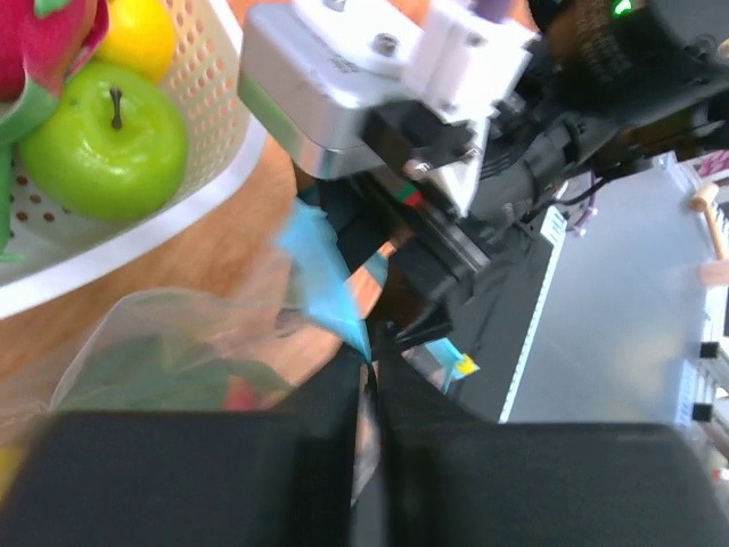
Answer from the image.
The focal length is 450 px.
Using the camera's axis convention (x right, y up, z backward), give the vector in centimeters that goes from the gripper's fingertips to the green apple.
[-12.8, 7.9, -6.6]
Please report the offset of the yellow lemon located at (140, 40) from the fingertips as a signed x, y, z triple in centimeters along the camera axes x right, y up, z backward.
[-12.2, 14.7, -8.5]
